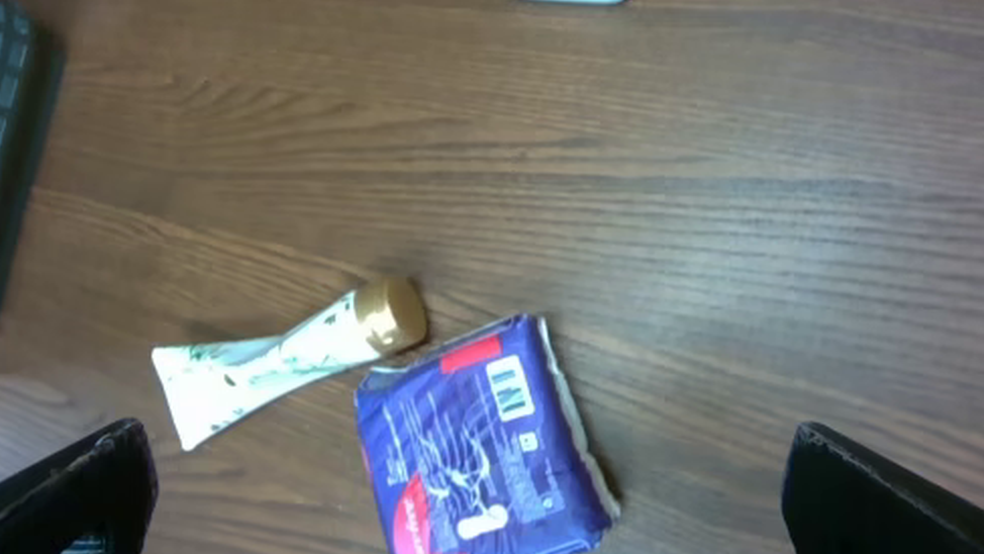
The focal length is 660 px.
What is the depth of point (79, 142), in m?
0.595
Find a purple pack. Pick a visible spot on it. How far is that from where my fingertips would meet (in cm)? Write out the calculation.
Where the fingertips would meet: pixel (463, 458), depth ≈ 9.5 cm
Purple pack: pixel (496, 502), depth ≈ 35.5 cm
Ahead = object depth − fingertip depth = 35.5 − 9.5 = 26.0 cm
Right of the fingertips ≈ 1.7 cm
Down from the fingertips ≈ 12.0 cm
Distance = √(ahead² + right² + down²) = √(26.0² + 1.7² + 12.0²) = 28.7 cm
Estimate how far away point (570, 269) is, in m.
0.422
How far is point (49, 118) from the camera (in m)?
0.612
